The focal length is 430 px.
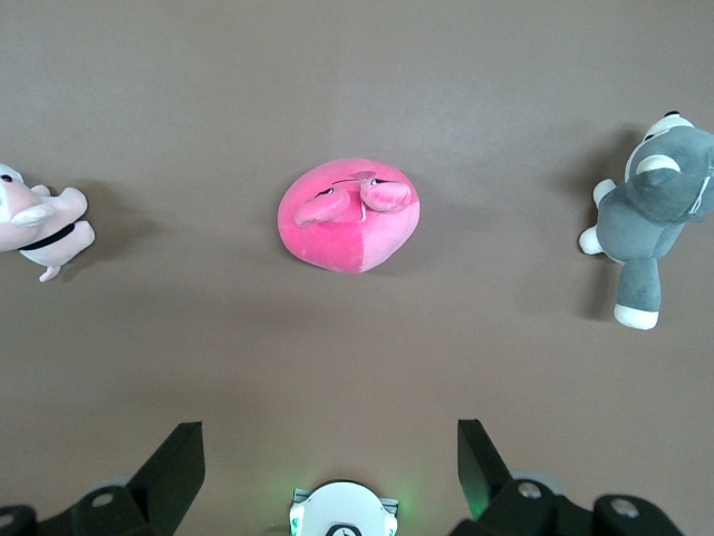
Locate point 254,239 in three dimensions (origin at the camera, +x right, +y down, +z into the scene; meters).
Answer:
(-0.161, -0.046, 0.664)

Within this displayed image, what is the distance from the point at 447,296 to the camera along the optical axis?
0.677 m

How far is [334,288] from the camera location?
677mm

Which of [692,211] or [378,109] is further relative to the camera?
[378,109]

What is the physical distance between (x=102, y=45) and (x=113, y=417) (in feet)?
1.922

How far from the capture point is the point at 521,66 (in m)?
0.607

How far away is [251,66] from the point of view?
613mm

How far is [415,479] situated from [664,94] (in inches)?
28.08

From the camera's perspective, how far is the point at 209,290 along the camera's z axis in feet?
2.235

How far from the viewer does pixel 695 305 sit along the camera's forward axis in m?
0.672

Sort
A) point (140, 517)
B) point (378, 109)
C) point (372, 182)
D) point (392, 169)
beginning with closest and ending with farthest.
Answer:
point (140, 517)
point (372, 182)
point (392, 169)
point (378, 109)

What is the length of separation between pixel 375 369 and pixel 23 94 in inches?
26.27

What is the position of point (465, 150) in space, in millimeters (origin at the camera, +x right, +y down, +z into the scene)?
(155, -175, 632)

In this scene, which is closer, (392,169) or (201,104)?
(392,169)

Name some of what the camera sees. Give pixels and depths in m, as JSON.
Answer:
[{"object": "grey-and-white husky plush", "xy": [653, 213], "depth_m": 0.534}, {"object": "pale pink-and-white puppy plush", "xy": [39, 229], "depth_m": 0.574}]

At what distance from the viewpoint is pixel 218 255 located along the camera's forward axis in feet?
2.196

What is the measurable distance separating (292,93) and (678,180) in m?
0.504

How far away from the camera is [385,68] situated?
2.006 ft
